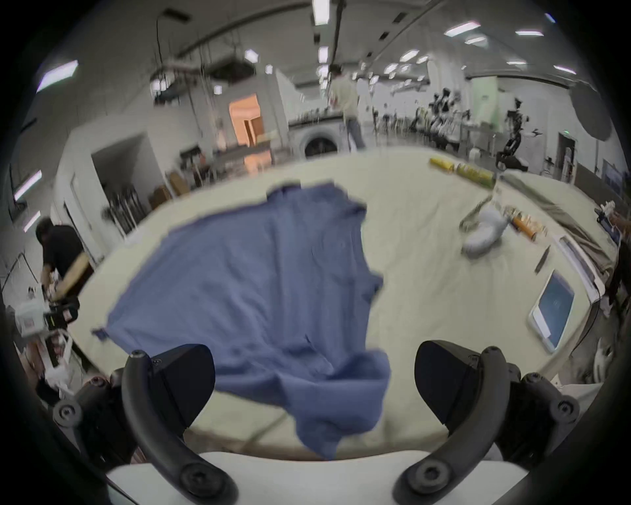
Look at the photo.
Operator: what depth is point (x=232, y=314) at
1) 0.14 m
2) 0.26 m
Robot: 2) 0.26 m
Operator: what is distance of point (x=269, y=406) to the camera
1) 0.16 m
2) 0.09 m
Robot: 1) 0.16 m
Operator: For the log: distance between point (x=400, y=389) and point (x=269, y=406)?
1) 0.14 m
2) 0.22 m
Robot: 1) 0.14 m
Operator: Measure how far point (x=354, y=192) and point (x=199, y=118) are from each other.
1) 12.37 m
2) 7.17 m
Robot: 2) 7.17 m
Operator: How far does point (x=361, y=291) sit from point (x=232, y=314)?
1) 0.13 m
2) 0.19 m
Robot: 2) 0.19 m
